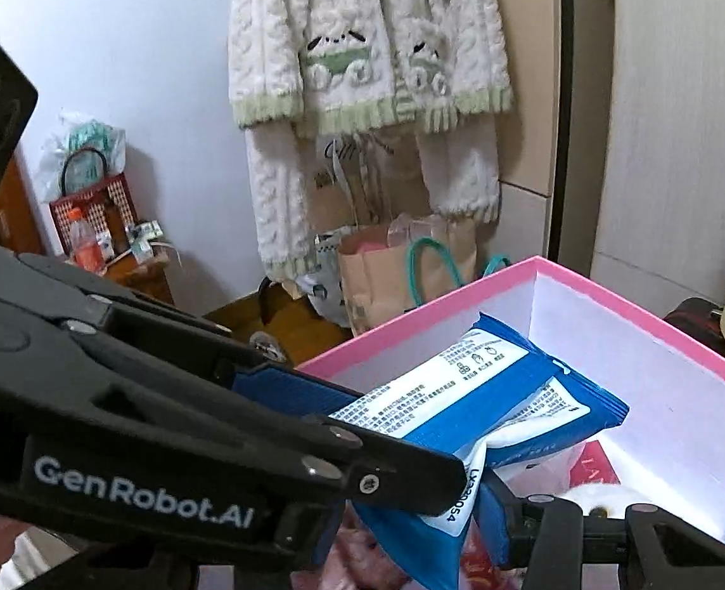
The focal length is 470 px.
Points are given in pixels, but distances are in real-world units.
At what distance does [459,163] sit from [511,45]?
12.28 inches

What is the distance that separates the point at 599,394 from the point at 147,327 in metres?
0.161

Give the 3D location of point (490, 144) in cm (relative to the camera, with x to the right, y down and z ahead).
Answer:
(29.2, -36.5, 105.5)

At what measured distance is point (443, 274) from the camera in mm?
1076

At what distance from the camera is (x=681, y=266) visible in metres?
0.721

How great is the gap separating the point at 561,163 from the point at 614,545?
2.133 feet

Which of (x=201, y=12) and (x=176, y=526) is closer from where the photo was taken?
(x=176, y=526)

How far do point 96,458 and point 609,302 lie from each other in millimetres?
275

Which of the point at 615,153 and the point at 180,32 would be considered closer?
the point at 615,153

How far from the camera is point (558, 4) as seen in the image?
0.798 meters

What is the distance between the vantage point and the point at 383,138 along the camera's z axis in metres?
1.275

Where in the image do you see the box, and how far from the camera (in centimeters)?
(682,342), 21.5 centimeters

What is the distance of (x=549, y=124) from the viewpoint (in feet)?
3.101

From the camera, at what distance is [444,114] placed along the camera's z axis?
36.06 inches

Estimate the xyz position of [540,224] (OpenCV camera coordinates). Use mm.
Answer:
(422, -181, 1077)

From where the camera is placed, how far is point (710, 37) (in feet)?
1.683

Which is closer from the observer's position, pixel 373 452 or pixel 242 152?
pixel 373 452

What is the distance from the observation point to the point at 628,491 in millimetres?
182
